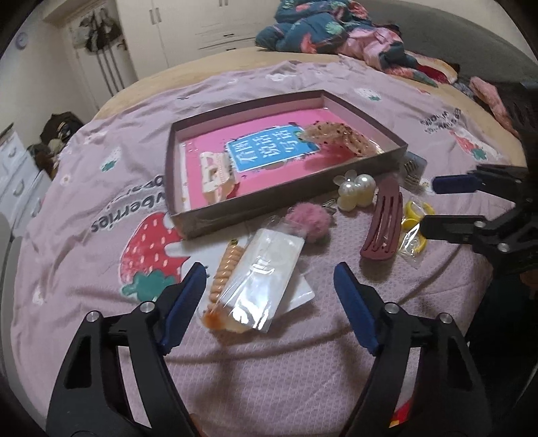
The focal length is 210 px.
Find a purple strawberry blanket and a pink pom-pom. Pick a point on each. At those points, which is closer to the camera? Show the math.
Purple strawberry blanket: pixel (98, 246), depth ≈ 20.1 cm
Pink pom-pom: pixel (311, 216), depth ≈ 17.0 cm
Depths: 17.0 < 20.1
Closer: pink pom-pom
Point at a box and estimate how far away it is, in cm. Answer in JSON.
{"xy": [198, 138], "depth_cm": 32.7}
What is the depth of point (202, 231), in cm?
20.0
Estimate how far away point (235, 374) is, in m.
0.118
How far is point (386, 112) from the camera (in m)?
0.339
